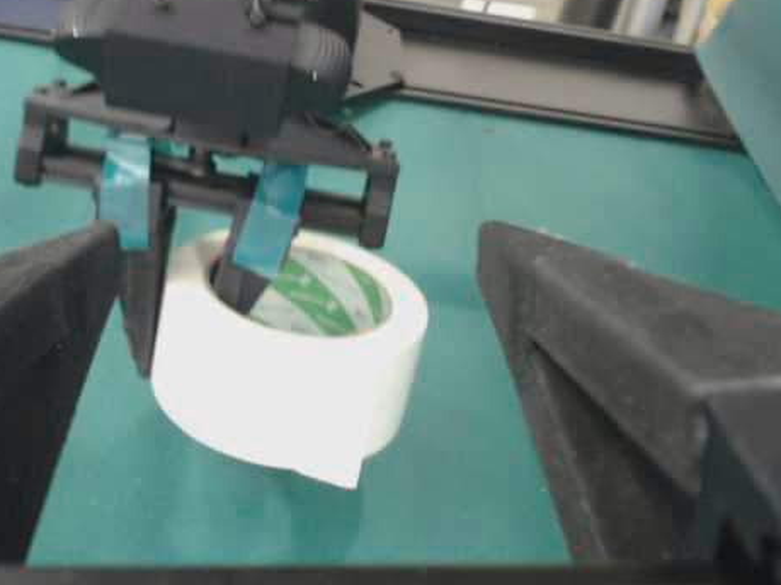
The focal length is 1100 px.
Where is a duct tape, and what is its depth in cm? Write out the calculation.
Location: (290, 356)
Opposite edges: (160, 315), (412, 382)
Apparent span = sqrt((412 - 160)**2 + (382 - 315)**2) = 261 px
Physical span ~ 9.1 cm
Depth = focal length * physical span / apparent span = 1100 * 9.1 / 261 = 38.4 cm
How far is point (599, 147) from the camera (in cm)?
80.2
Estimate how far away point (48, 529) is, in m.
0.435
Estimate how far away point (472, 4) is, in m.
1.271
